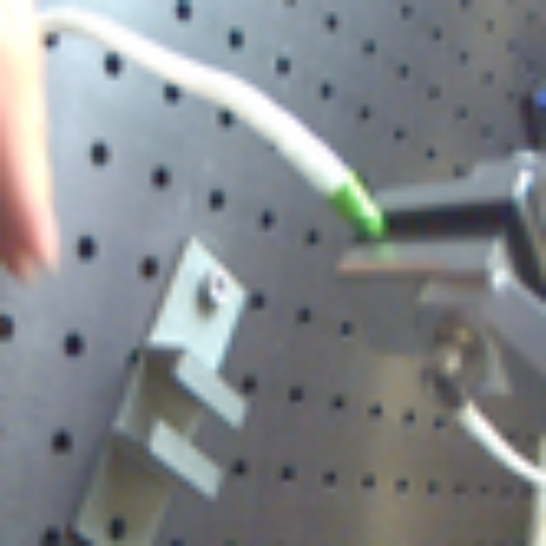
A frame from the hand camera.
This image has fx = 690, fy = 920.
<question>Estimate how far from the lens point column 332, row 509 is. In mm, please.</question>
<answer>295 mm.</answer>
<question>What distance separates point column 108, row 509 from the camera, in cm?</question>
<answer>That's 22.4 cm.</answer>
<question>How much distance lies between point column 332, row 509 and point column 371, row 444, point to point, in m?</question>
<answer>Looks like 0.031 m.</answer>
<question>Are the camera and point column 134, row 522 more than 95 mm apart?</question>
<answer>yep</answer>
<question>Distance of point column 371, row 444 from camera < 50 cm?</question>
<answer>yep</answer>
